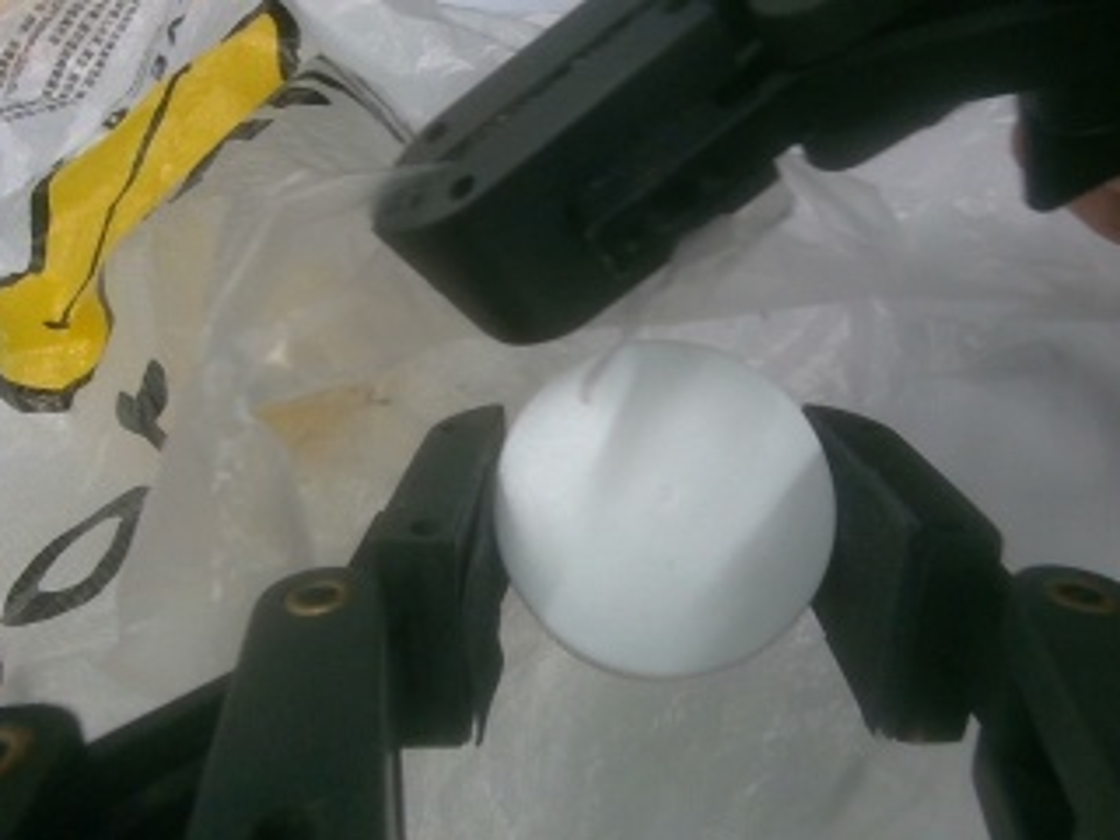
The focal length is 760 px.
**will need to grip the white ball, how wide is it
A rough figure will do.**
35 millimetres

